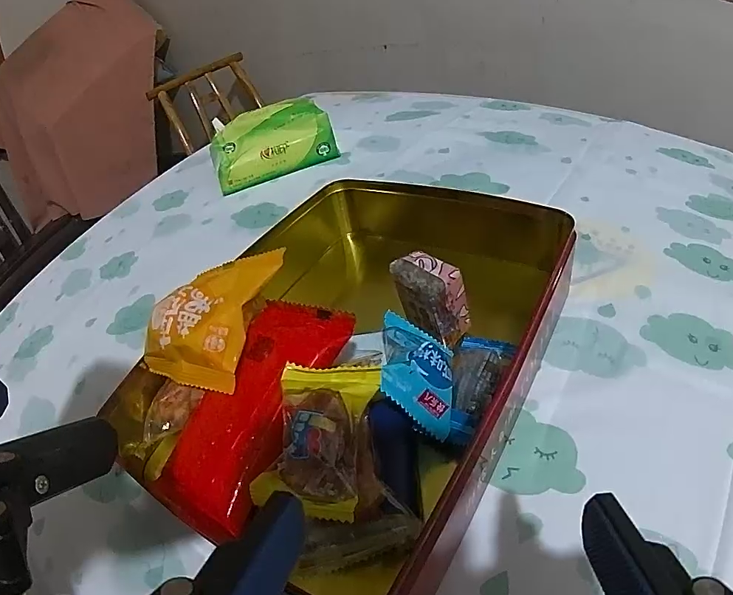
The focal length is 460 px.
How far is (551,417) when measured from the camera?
20.1cm

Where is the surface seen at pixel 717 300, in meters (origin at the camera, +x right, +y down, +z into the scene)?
(0.226, -0.007, 0.233)

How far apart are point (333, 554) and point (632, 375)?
17.5 centimetres

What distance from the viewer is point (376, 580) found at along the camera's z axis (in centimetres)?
13.9

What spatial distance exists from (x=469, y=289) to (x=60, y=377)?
0.334 m

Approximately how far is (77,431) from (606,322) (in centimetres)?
26.3

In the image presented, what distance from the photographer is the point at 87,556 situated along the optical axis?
0.626 ft

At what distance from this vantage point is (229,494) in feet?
0.527

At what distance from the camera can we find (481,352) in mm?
212

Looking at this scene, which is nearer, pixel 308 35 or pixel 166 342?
pixel 166 342

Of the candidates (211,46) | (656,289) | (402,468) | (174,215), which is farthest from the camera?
(211,46)

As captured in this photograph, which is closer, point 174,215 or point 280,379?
point 280,379

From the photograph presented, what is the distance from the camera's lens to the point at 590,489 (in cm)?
16.8

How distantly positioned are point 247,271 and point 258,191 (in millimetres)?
274

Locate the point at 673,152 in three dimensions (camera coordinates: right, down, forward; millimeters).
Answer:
(329, -179, 406)

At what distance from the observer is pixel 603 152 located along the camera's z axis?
0.415 m

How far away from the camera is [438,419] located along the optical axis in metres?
0.188

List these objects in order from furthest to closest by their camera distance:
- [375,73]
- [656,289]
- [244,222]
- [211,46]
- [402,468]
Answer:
[211,46] > [375,73] > [244,222] > [656,289] > [402,468]

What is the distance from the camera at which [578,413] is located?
0.654 ft

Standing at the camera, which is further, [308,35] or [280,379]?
[308,35]

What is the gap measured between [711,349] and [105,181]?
2.248 meters

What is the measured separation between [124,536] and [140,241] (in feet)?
1.137

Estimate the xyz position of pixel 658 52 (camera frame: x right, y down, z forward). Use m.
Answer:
(0.668, -0.650, 0.835)
